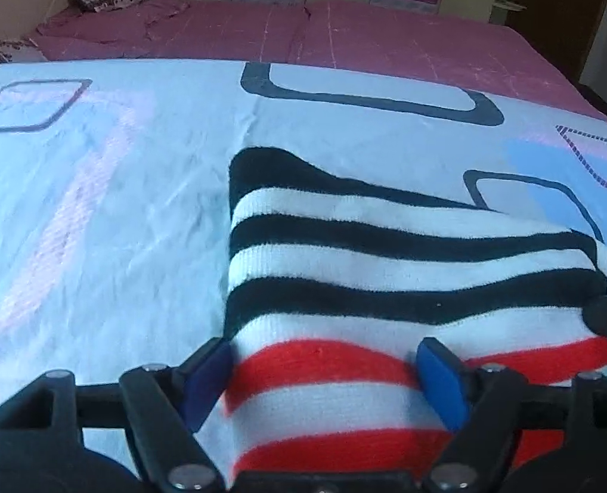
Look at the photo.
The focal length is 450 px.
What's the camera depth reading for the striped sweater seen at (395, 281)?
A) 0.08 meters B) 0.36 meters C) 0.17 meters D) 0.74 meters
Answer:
C
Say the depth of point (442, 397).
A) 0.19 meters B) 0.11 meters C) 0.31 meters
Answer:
B
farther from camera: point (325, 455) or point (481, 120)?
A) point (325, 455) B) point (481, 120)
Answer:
B
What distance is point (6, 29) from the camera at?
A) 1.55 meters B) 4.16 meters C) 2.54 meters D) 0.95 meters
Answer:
D
